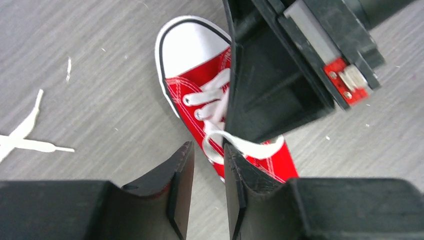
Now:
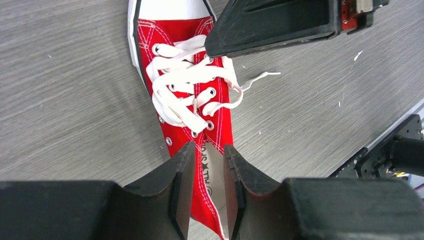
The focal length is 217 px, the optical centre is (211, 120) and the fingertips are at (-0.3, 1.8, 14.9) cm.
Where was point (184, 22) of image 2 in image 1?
[205, 63]
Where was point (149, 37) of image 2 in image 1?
[178, 92]
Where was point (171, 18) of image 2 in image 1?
[192, 66]
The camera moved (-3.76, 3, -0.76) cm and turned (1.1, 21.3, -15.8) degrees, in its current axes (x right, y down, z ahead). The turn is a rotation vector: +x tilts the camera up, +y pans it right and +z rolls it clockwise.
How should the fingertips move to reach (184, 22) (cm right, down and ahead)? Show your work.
Match in image 1: (205, 63)
Lens distortion: small
With the camera's turn undone = (205, 63) rotated by (-1.1, -21.3, 15.8) degrees = (138, 53)
Disparity in x = 138 - 184 = -46 px
Pixels from centre = 138 - 211 = -73 px
Depth = (focal length · move right - pixels from centre · move ahead) / disparity = (217 · (-3.76) - (-73) · (-0.76)) / (-46) = (-815.92 - 55.48) / (-46) = -871.4 / (-46) = 18.9 cm
Right of the camera = (x - centre x) · depth / focal length = (184 - 211) · 18.9 / 217 = -2.4 cm
Down from the camera = (y - centre y) · depth / focal length = (22 - 120) · 18.9 / 217 = -8.5 cm
From the fingertips = (right, down, depth) - fingertips = (-2.4, -8.5, 18.9) - (-0.3, 1.8, 14.9) = (-2.1, -10.3, 4.0) cm
Between the fingers? no
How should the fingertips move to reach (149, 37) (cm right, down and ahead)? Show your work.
Match in image 1: (178, 92)
Lens distortion: small
With the camera's turn undone = (178, 92) rotated by (-1.1, -21.3, 15.8) degrees = (98, 72)
Disparity in x = 98 - 149 = -51 px
Pixels from centre = 98 - 211 = -113 px
Depth = (focal length · move right - pixels from centre · move ahead) / disparity = (217 · (-3.76) - (-113) · (-0.76)) / (-51) = (-815.92 - 85.88) / (-51) = -901.8 / (-51) = 17.7 cm
Right of the camera = (x - centre x) · depth / focal length = (149 - 211) · 17.7 / 217 = -5.1 cm
Down from the camera = (y - centre y) · depth / focal length = (37 - 120) · 17.7 / 217 = -6.8 cm
From the fingertips = (right, down, depth) - fingertips = (-5.1, -6.8, 17.7) - (-0.3, 1.8, 14.9) = (-4.8, -8.6, 2.8) cm
Between the fingers? no
